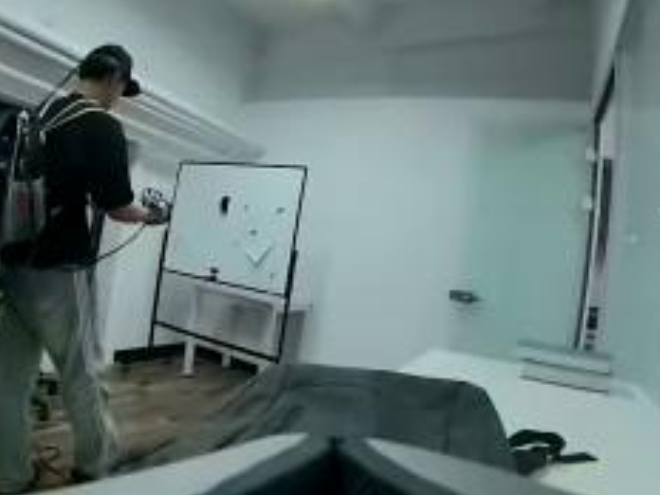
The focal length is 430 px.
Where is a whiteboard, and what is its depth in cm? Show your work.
Position in the image: (231, 209)
Edges: (224, 283), (243, 165)
Span in pixels = √((243 - 224)² + (283 - 165)²) = 120 px
Actual span ≈ 91.0 cm
Depth = focal length · actual span / span in pixels = 430 · 91.0 / 120 = 326.1 cm
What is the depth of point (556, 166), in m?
2.973
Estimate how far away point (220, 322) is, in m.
3.681
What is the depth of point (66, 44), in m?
2.327
